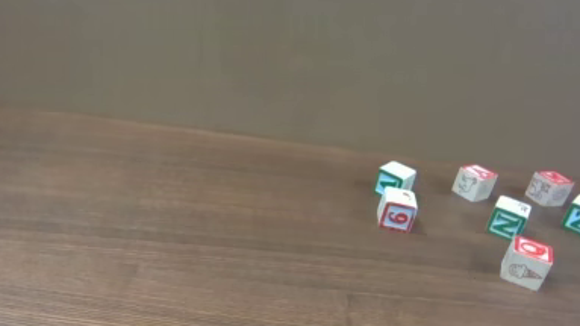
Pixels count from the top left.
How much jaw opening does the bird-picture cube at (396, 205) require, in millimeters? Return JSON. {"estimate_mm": 35}
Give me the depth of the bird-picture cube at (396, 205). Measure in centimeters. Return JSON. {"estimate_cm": 46.1}
